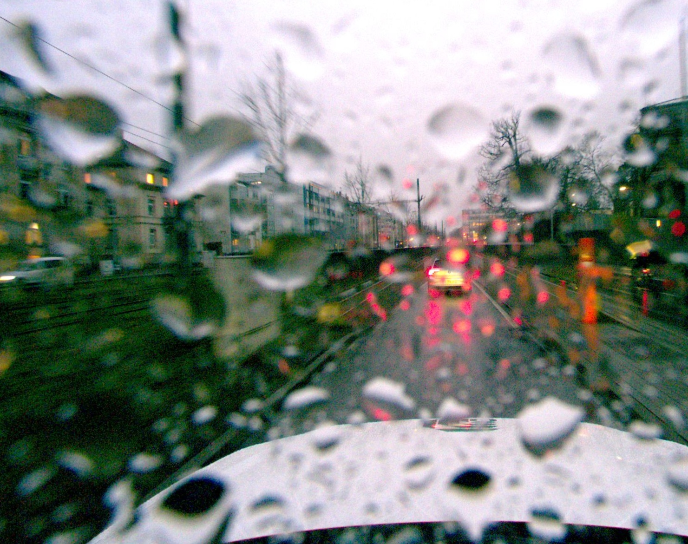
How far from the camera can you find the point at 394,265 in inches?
773

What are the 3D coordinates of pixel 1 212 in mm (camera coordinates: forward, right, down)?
(42859, -25742, -4823)

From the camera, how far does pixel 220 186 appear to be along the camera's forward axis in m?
80.2

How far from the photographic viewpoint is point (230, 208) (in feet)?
265

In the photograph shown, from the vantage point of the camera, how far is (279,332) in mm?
7871

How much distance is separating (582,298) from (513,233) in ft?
209

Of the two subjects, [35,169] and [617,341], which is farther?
[35,169]

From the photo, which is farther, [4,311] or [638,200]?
[638,200]

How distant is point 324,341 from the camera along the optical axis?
7.49 meters

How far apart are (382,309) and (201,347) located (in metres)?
4.74

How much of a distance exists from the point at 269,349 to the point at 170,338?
7.88 feet

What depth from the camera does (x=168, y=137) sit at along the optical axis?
7.83 meters

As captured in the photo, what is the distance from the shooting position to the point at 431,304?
16.3 metres

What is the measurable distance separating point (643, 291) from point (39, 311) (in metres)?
19.0

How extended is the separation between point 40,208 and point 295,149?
4065cm

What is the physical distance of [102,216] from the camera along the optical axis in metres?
61.6

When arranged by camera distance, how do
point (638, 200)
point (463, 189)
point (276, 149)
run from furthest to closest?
point (463, 189), point (638, 200), point (276, 149)

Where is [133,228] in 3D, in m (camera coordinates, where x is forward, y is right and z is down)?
(60.83, -23.64, -5.31)

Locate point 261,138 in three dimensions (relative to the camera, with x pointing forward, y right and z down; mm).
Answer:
(11216, -1782, -3112)

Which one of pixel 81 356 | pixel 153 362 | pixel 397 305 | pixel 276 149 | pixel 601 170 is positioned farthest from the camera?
pixel 601 170

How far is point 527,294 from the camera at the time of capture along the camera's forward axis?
1449 centimetres

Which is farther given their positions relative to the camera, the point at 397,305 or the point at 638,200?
the point at 638,200

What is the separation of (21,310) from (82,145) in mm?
43015
